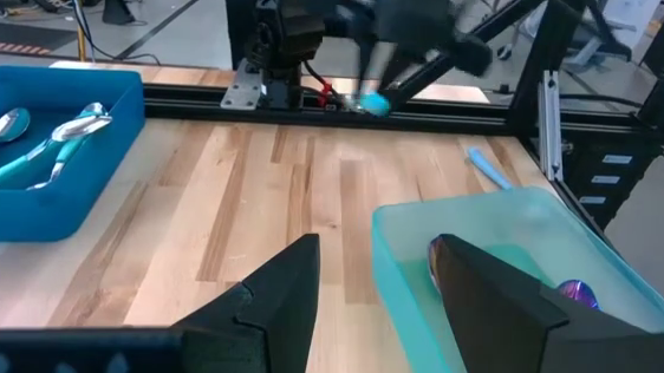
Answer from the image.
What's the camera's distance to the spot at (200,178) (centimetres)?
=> 45.0 cm
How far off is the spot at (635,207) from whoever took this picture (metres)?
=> 1.921 m
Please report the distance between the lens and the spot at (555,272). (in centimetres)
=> 35.7 cm
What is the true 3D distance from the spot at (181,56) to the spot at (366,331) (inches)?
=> 124.9 in
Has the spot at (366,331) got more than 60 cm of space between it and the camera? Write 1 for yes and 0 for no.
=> 0
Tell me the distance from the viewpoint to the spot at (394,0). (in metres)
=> 0.313 m
